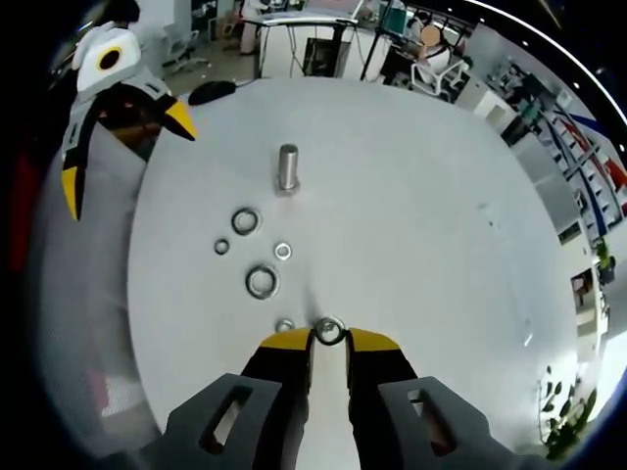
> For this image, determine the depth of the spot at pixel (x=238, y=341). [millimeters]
around 171 mm
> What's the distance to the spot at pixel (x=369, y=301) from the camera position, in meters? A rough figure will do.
around 0.21 m
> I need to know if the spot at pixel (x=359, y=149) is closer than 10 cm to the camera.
nope
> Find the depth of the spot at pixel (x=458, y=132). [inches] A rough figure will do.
around 17 in
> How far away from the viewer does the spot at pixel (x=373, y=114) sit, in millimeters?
around 368 mm
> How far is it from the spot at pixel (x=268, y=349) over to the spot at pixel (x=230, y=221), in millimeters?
around 175 mm
